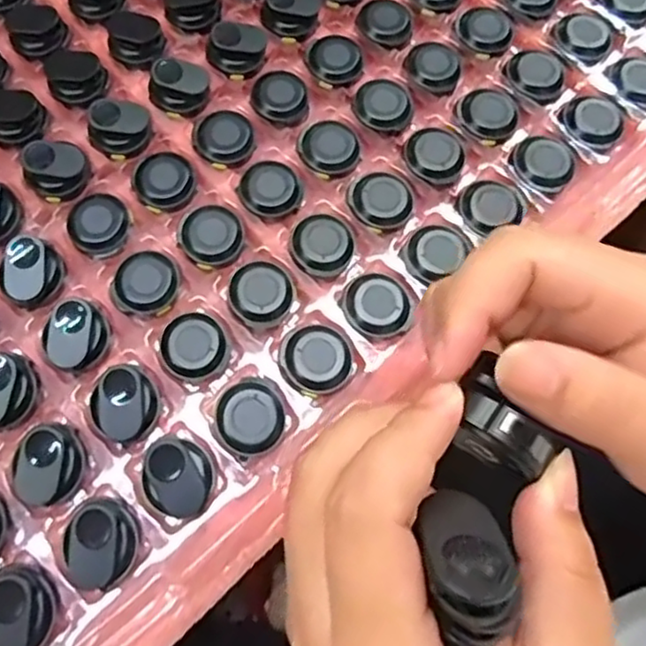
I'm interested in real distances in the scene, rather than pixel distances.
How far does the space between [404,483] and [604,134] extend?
0.241m

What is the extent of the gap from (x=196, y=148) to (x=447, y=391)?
182mm

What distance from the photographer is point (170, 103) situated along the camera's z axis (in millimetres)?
305

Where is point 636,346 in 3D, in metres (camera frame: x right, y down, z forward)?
(0.082, 0.004, 0.195)

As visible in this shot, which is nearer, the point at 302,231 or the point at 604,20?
the point at 302,231

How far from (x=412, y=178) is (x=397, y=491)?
18.9 cm

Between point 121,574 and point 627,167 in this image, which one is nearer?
point 121,574

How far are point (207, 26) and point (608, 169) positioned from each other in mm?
215

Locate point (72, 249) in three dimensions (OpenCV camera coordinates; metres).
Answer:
(-0.117, -0.035, 0.284)

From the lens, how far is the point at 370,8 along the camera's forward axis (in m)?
0.332

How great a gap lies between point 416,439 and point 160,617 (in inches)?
5.90

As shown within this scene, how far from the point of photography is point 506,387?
181 mm

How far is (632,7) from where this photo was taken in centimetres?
35.6

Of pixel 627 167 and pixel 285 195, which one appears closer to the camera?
pixel 285 195

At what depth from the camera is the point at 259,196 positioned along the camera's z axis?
30.0cm

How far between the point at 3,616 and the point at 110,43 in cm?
25.7

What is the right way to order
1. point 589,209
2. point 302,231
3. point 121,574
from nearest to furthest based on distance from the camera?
1. point 121,574
2. point 302,231
3. point 589,209

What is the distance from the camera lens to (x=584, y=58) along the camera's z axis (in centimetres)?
34.6

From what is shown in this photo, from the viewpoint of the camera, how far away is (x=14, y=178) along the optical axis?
11.19 inches

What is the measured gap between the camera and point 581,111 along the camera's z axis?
13.16 inches

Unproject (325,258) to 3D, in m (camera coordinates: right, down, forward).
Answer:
(-0.001, -0.032, 0.296)

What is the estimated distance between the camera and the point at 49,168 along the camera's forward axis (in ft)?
0.905

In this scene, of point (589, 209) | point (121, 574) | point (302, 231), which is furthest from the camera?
point (589, 209)
